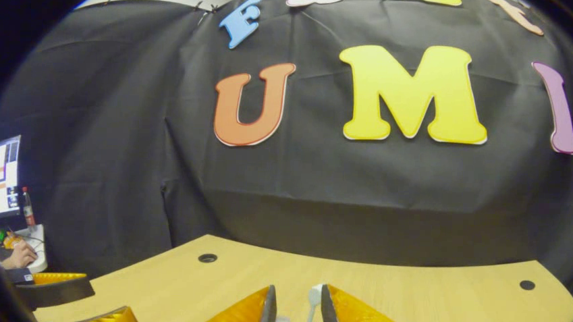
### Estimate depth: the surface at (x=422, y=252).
16.4 inches

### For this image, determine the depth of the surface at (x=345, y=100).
21.4 inches

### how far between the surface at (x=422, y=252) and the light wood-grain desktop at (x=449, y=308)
7.9 inches

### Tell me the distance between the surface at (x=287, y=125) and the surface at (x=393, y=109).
11.6 inches

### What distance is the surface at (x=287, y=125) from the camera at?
24.2 inches

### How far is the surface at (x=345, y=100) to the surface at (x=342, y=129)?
3.7 inches

